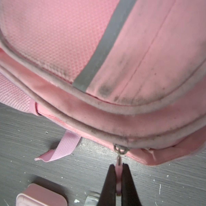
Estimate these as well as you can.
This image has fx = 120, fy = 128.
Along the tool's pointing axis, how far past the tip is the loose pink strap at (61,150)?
2.9 in

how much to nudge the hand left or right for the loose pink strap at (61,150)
Left: 3.6 in

